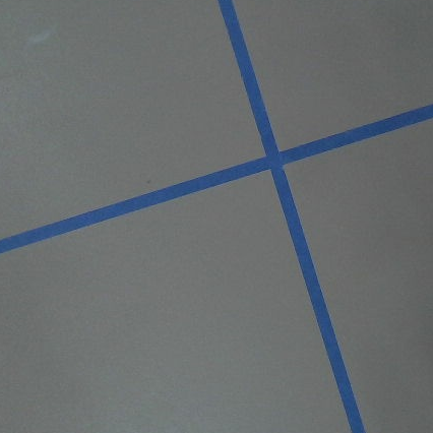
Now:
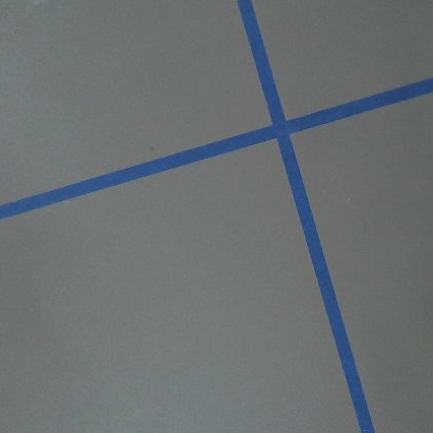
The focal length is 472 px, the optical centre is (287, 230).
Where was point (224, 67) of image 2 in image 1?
[217, 101]
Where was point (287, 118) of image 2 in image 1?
[280, 149]
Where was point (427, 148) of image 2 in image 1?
[417, 177]
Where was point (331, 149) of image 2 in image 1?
[324, 179]
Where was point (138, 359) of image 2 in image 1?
[139, 387]
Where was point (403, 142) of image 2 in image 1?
[393, 171]
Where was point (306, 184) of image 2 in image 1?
[300, 213]
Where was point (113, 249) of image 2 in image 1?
[112, 280]
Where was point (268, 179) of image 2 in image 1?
[263, 209]
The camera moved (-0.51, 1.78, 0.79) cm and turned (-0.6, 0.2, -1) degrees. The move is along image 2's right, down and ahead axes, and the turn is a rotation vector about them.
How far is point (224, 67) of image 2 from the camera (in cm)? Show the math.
Match in image 1: (217, 101)
Lens distortion: small
With the camera's turn undone = (217, 101) rotated by (0.6, -0.2, 1) degrees = (217, 94)
Shift in y = 94 - 67 = 27 px
Pixels from centre = 94 - 230 = -136 px
Depth = (focal length × move down - pixels from centre × move ahead) / shift = (472 × 1.78 - (-136) × 0.79) / 27 = (840.16 - (-107.44)) / 27 = 947.6 / 27 = 35.1 cm
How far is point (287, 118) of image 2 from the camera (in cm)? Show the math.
Match in image 1: (280, 149)
Lens distortion: small
With the camera's turn undone = (280, 149) rotated by (0.6, -0.2, 1) degrees = (280, 144)
Shift in y = 144 - 118 = 26 px
Pixels from centre = 144 - 230 = -86 px
Depth = (focal length × move down - pixels from centre × move ahead) / shift = (472 × 1.78 - (-86) × 0.79) / 26 = (840.16 - (-67.94)) / 26 = 908.1 / 26 = 34.9 cm
